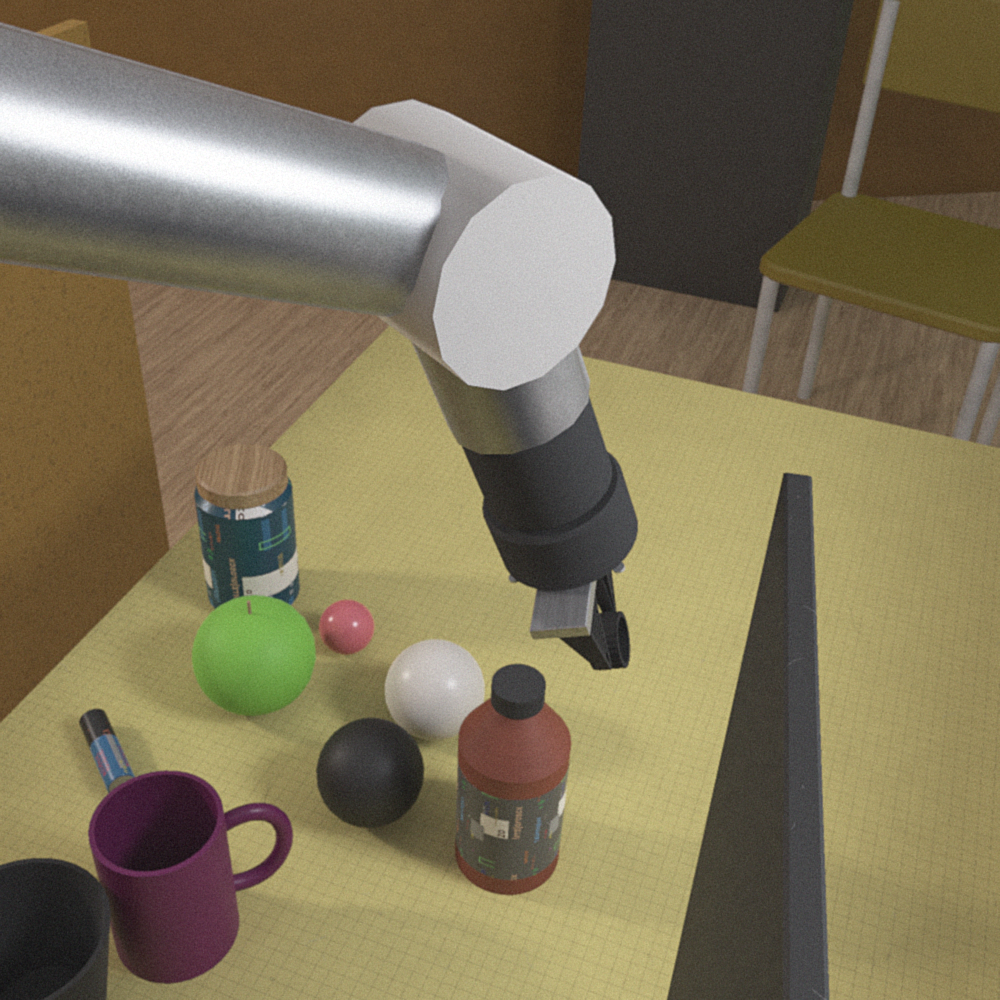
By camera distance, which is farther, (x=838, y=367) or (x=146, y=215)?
(x=838, y=367)

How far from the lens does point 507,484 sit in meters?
0.432

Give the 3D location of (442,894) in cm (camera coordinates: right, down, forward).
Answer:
(-3.4, 23.5, 71.4)

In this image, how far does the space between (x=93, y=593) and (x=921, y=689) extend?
41.06 inches

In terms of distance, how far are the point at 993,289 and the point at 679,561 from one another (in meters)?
1.316

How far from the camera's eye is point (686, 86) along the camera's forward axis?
270.1 cm

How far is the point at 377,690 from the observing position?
84.6cm

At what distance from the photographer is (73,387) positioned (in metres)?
1.375

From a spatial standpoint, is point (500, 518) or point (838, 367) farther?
point (838, 367)

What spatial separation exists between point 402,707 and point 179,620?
0.712 feet

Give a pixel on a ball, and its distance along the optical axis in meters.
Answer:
(433,689), 0.770 meters

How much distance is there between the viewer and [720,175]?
2.785m

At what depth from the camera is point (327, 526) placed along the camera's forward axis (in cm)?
99.5

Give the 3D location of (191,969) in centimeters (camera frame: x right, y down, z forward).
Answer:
(-16.9, 25.8, 65.8)

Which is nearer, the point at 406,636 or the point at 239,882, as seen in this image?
the point at 239,882

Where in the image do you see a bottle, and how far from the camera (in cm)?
(511, 785), 65.7 cm

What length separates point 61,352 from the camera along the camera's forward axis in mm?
1340

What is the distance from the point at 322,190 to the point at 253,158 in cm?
2.2

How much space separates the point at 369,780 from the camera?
2.332ft
